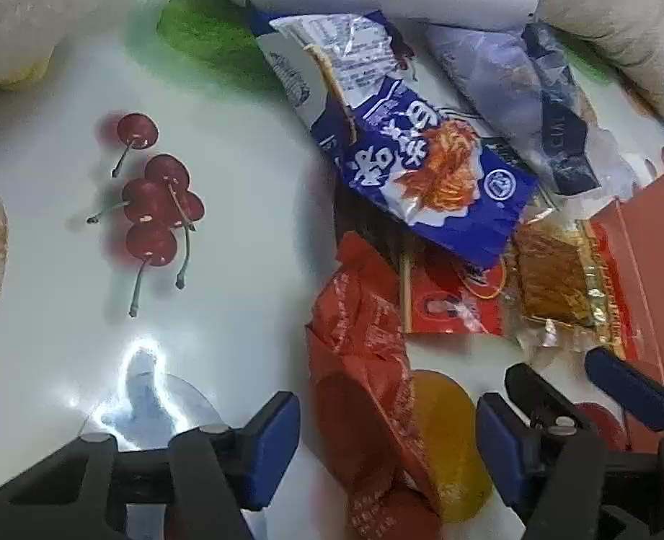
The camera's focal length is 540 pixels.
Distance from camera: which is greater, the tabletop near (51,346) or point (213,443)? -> tabletop near (51,346)
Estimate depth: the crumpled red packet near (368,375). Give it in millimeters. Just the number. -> 157
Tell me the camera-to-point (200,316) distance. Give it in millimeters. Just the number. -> 187
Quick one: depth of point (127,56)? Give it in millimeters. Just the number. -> 223
